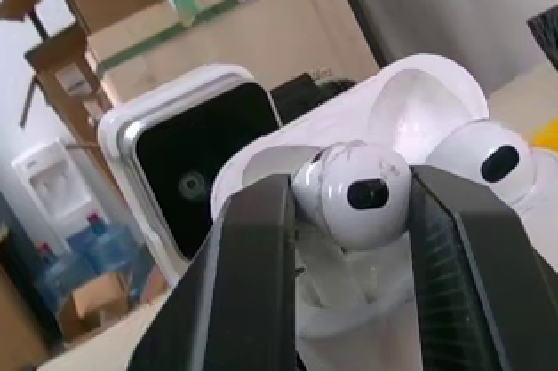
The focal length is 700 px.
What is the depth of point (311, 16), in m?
1.12
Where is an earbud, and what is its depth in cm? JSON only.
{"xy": [352, 189], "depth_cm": 9.6}
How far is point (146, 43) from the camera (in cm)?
103.6
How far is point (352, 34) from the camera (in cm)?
115.3
